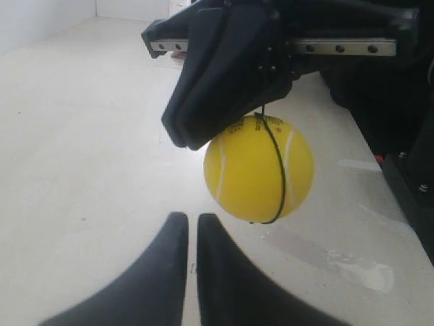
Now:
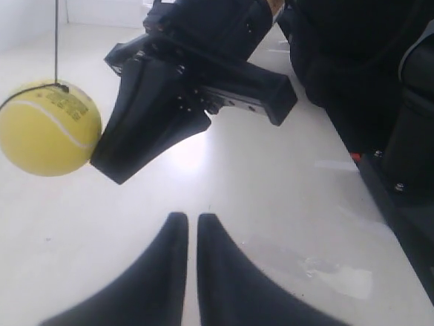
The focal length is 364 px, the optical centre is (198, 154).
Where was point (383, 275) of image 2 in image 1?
[404, 271]
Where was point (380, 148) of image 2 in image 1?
[404, 150]
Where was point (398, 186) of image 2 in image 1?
[421, 187]
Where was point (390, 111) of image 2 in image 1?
[416, 114]
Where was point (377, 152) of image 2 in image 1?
[401, 153]
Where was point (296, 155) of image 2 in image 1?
[319, 153]
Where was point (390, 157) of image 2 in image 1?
[415, 158]
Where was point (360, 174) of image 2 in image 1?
[383, 174]
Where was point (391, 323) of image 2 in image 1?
[410, 316]
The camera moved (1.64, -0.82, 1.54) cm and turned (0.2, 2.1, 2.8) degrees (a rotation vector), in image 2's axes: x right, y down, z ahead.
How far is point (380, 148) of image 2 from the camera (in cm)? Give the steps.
Same point in image 1: (404, 150)
Lens distortion: small
With the camera's turn undone = (404, 150) rotated by (-0.2, -2.1, -2.8) degrees = (386, 142)
Disparity in x = 386 - 380 = 6 px, too small to triangulate
Depth ≈ 48.7 cm
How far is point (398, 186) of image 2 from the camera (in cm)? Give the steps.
Same point in image 1: (421, 187)
Lens distortion: small
With the camera's turn undone = (421, 187) rotated by (-0.2, -2.1, -2.8) degrees = (404, 177)
Disparity in y = 177 - 186 = -9 px, too small to triangulate
Depth ≈ 40.1 cm
